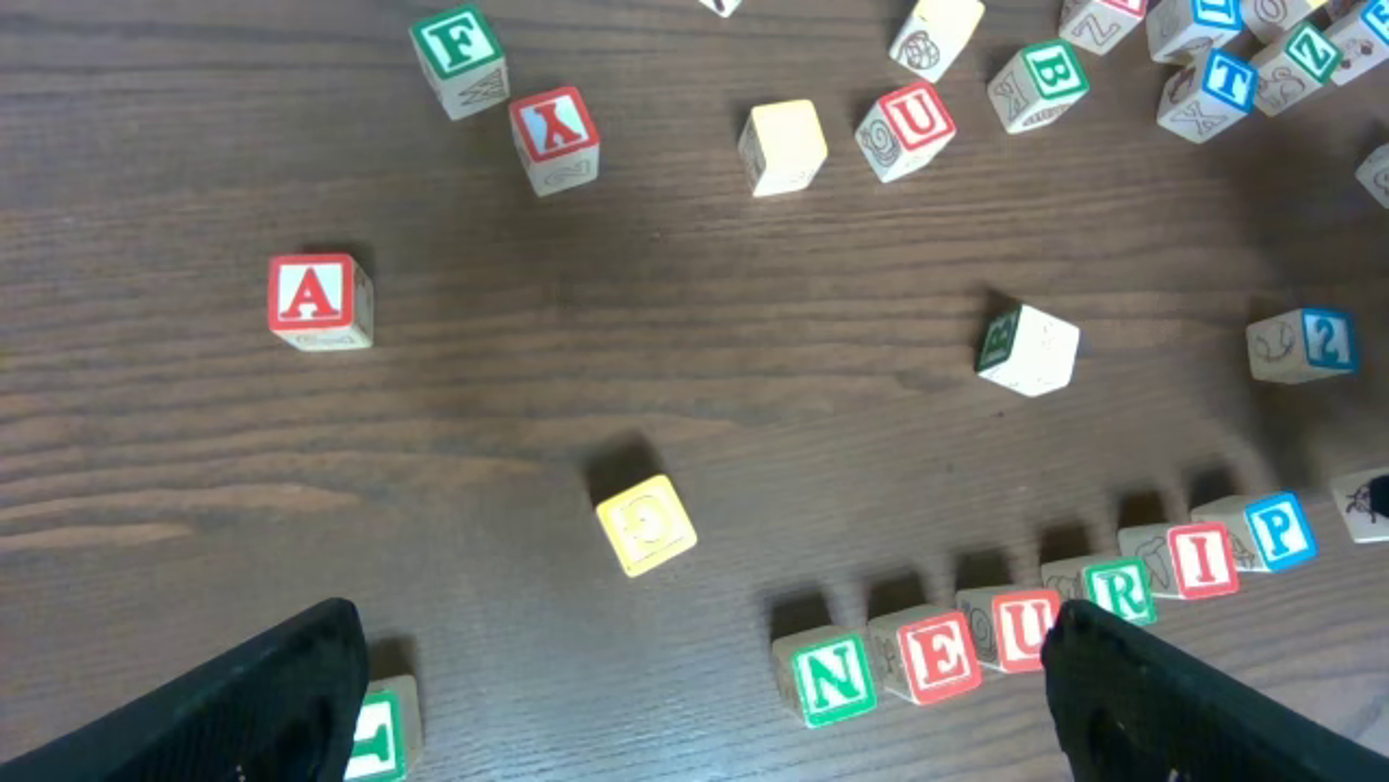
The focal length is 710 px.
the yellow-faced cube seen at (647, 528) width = 1.2 inches.
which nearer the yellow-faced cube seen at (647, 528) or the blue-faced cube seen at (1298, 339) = The yellow-faced cube.
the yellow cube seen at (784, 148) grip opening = 1.6 inches.
